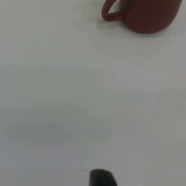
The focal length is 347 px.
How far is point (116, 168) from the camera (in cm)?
47.8
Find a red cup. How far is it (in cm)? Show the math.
Location: (151, 3)
Opposite edges: (104, 3), (181, 3)
Apparent span = 181 - 104 = 77 px
Real span ≈ 11.1 cm
Depth = focal length * real span / apparent span = 347 * 11.1 / 77 = 50.0 cm
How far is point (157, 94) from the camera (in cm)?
52.8
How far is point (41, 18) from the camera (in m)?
0.586
